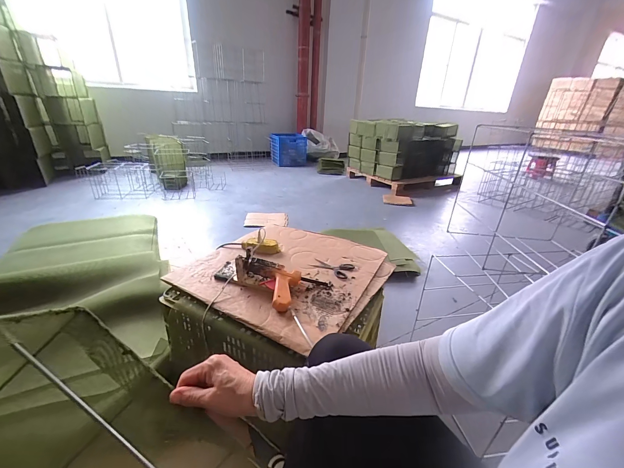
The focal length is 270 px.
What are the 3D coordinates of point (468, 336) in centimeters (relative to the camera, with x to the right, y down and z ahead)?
(16.8, 11.0, 29.2)

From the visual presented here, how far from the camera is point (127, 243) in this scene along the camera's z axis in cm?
159.1

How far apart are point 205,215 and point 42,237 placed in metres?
0.923

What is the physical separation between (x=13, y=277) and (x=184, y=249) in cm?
69.9

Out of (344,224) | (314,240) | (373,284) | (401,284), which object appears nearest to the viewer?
(373,284)

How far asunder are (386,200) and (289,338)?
2.217 m

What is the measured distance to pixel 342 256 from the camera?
0.964 meters

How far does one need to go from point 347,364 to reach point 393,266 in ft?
2.020

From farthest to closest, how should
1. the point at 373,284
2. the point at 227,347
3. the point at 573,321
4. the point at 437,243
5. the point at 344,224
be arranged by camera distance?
the point at 344,224, the point at 437,243, the point at 373,284, the point at 227,347, the point at 573,321

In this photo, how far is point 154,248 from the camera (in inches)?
64.12

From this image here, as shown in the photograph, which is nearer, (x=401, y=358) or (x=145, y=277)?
(x=401, y=358)

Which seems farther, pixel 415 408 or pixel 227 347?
pixel 227 347

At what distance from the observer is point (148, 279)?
1.129 m

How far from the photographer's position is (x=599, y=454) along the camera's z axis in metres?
0.173

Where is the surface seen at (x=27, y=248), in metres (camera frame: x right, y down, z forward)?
(-1.620, 0.085, 1.545)

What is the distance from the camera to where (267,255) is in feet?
3.113

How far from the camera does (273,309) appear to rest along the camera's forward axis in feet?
2.291

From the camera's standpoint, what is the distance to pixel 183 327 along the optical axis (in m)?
0.792

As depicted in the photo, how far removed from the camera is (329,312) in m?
0.704

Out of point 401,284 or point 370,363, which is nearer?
point 370,363

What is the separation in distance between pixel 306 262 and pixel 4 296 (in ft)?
4.051

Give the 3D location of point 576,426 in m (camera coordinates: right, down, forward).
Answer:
(0.186, 0.135, 0.190)

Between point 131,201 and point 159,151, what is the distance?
0.501 m
